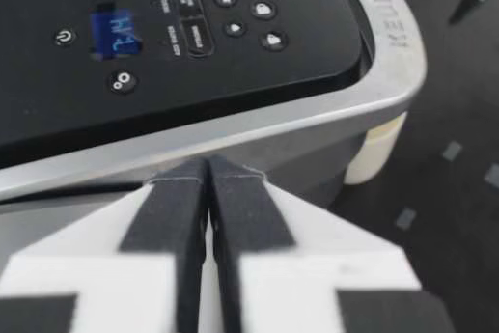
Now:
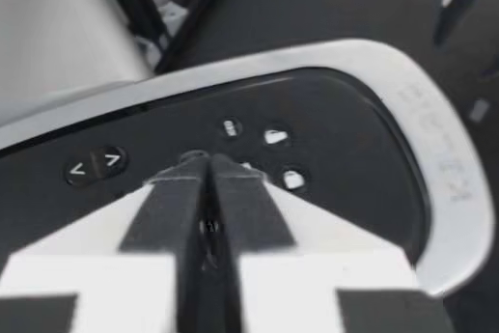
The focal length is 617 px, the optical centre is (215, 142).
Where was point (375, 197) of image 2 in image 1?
[328, 30]
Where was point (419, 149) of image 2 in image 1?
[369, 11]
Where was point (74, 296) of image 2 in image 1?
on the gripper
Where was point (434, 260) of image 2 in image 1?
[373, 81]
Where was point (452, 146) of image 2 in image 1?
[397, 13]
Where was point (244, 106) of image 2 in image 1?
out of view
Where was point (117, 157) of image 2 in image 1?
out of view
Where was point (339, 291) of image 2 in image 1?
on the gripper
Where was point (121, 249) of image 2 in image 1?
on the gripper
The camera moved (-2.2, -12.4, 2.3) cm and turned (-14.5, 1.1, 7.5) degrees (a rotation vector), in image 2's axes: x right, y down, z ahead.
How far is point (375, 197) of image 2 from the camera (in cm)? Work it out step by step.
In image 1: (328, 30)
Lens distortion: small
Corrected for the turn = (328, 30) rotated by (14.5, -1.1, -7.5) degrees = (297, -157)
Parallax in y = -157 − 197 = -354 px
Pixels from centre = -157 − 142 = -299 px
Depth = (focal length × move down − pixels from centre × move ahead) / parallax = (617 × (-12.4) − (-299) × 2.3) / (-354) = (-7650.8 − (-687.7)) / (-354) = -6963.1 / (-354) = 19.7 cm
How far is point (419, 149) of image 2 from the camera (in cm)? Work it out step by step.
In image 1: (369, 11)
Lens distortion: small
Corrected for the turn = (369, 11) rotated by (14.5, -1.1, -7.5) degrees = (340, -185)
Parallax in y = -185 − 149 = -334 px
Pixels from centre = -185 − 142 = -327 px
Depth = (focal length × move down − pixels from centre × move ahead) / parallax = (617 × (-12.4) − (-327) × 2.3) / (-334) = (-7650.8 − (-752.1)) / (-334) = -6898.7 / (-334) = 20.7 cm
